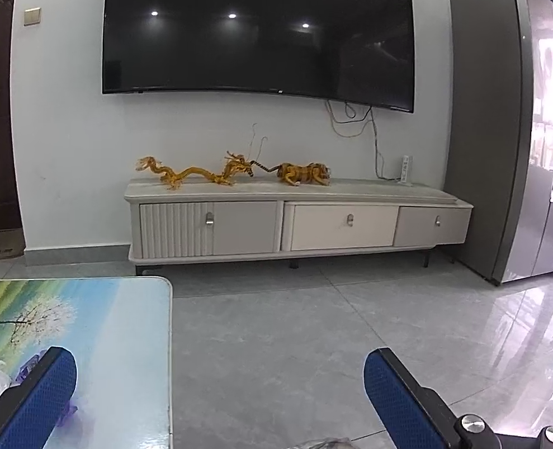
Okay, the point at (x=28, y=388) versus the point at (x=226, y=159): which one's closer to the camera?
point at (x=28, y=388)

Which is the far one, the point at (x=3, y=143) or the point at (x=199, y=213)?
point at (x=3, y=143)

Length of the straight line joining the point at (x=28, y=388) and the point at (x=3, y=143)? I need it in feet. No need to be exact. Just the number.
8

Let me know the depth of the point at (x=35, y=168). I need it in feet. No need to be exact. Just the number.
4

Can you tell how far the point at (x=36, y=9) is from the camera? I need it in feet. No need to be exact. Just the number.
3

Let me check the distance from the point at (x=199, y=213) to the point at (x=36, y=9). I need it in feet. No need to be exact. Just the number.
4

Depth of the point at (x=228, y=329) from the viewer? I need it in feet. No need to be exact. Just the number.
4

